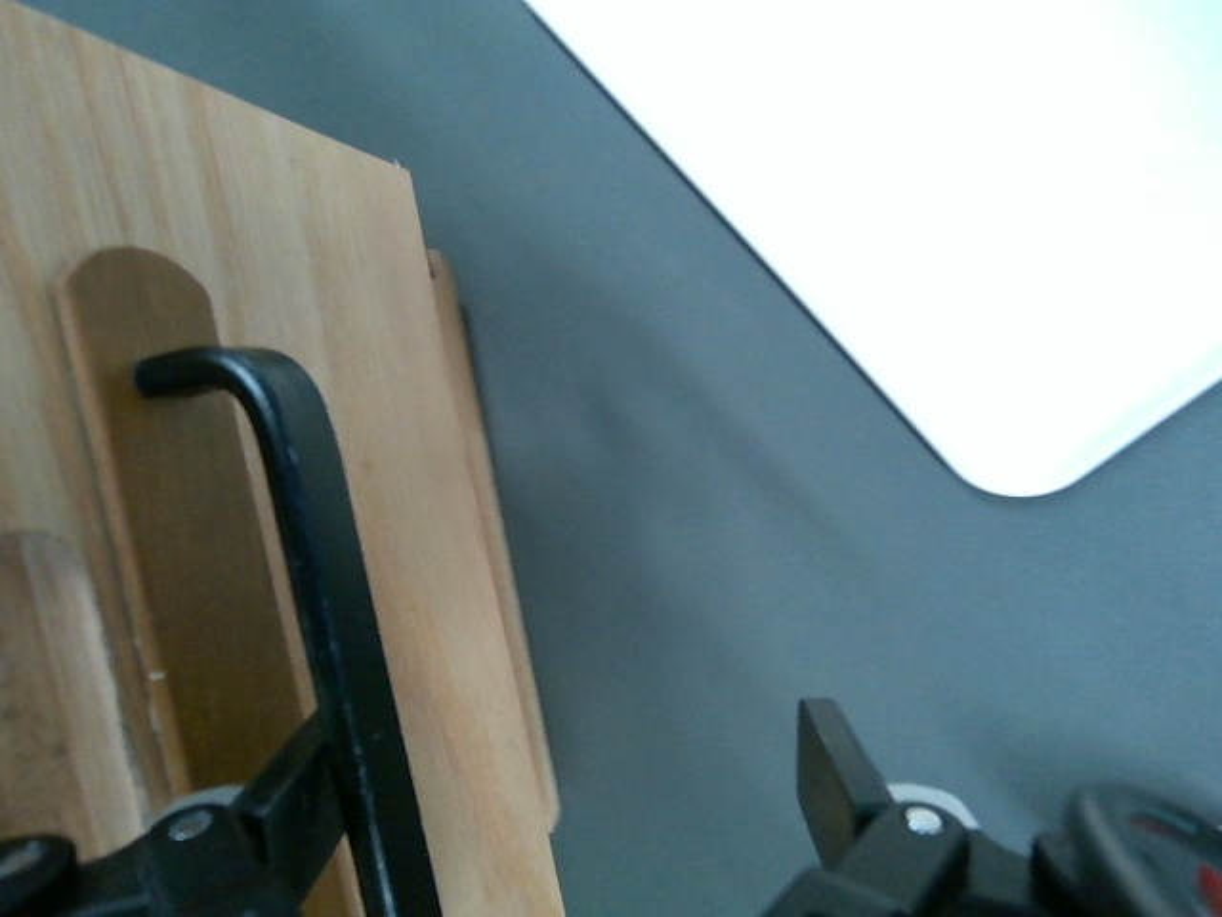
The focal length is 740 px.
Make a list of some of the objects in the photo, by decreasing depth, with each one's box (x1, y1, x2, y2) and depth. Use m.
white board: [527, 0, 1222, 497]; 0.316 m
wooden cabinet: [0, 0, 561, 917]; 0.131 m

